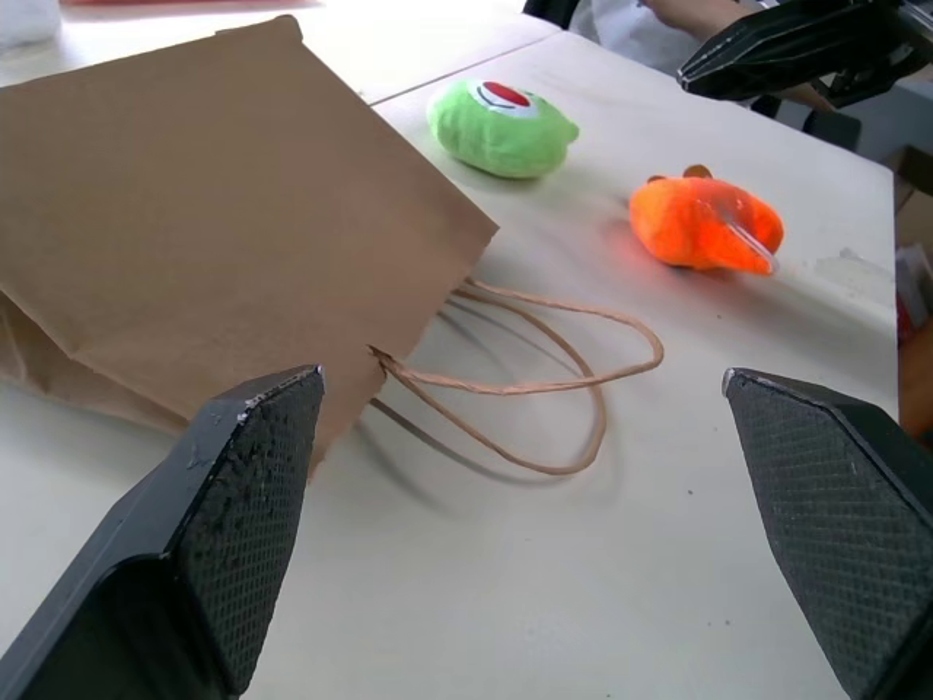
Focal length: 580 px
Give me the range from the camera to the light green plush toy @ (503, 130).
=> roughly 36 cm
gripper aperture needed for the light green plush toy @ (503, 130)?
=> roughly 6 cm
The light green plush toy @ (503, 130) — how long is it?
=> roughly 9 cm
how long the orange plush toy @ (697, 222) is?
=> roughly 10 cm
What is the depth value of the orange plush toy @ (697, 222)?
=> roughly 33 cm
